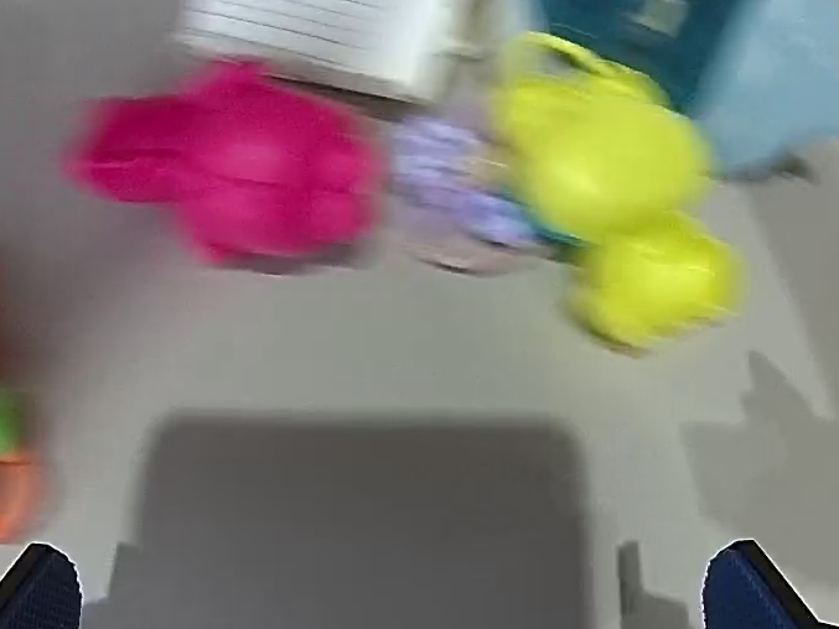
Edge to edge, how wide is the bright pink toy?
38 mm.

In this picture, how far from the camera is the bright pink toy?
151 mm.

